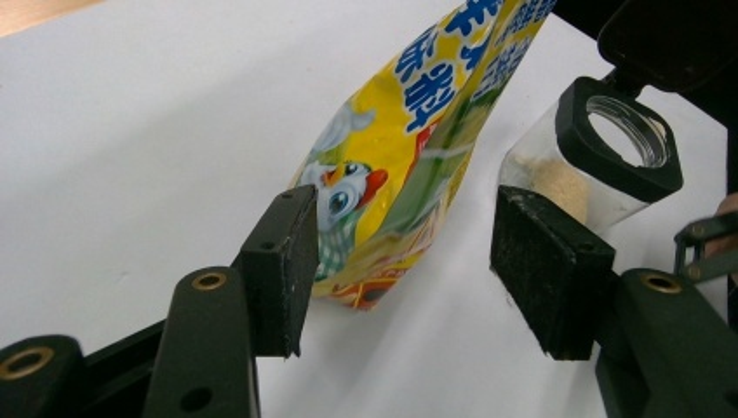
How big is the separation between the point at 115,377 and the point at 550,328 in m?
0.082

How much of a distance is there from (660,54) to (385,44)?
0.652 ft

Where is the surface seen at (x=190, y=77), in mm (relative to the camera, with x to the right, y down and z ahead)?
(-118, -88, 251)

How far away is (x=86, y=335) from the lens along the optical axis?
16.4cm

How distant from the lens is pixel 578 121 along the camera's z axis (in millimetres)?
215

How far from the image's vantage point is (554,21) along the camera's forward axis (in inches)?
17.78

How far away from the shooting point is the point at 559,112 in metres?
0.237

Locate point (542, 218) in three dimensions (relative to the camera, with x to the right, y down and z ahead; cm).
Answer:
(3.9, 0.2, 8.4)

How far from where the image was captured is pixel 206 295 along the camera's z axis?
2.61 inches

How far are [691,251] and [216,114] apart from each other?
0.286 m

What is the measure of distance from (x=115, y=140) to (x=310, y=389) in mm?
175

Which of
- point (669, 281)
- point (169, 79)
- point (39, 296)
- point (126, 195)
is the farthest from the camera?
point (169, 79)

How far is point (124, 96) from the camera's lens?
0.230 metres

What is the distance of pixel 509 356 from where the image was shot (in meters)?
0.218

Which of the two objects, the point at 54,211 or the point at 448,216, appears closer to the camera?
the point at 54,211

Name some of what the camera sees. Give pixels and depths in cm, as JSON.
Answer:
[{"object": "yellow seasoning pouch", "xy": [409, 148], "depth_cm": 12.7}]

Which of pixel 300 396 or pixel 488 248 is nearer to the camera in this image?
pixel 300 396

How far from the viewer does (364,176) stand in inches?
5.14
